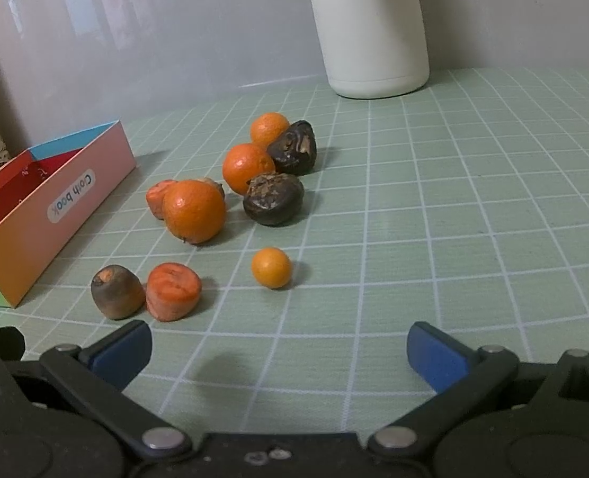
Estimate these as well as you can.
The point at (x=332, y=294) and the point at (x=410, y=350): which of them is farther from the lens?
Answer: The point at (x=332, y=294).
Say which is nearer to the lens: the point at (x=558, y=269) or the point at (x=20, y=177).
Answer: The point at (x=558, y=269).
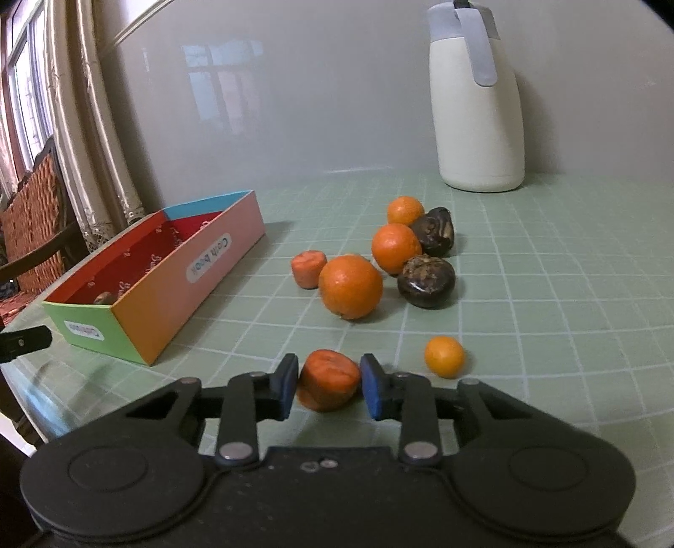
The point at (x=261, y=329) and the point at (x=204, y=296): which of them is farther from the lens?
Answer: The point at (x=204, y=296).
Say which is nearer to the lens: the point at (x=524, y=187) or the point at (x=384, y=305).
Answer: The point at (x=384, y=305).
